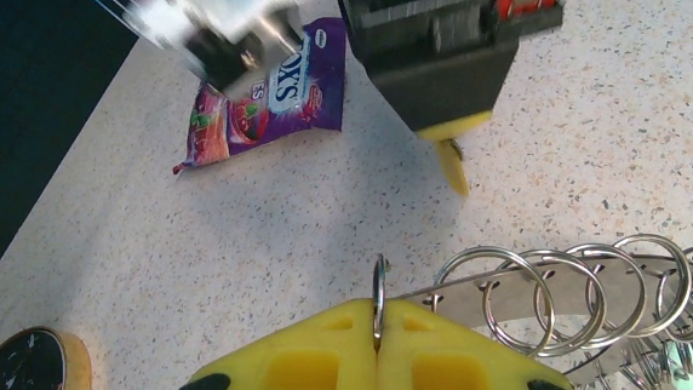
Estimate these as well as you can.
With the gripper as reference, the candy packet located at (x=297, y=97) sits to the left.
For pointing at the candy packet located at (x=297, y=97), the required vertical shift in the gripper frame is down.
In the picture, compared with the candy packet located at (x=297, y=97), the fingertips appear lower.
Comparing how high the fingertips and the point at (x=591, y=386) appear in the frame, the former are higher.
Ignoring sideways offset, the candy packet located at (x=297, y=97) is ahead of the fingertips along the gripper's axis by 28.9 centimeters.
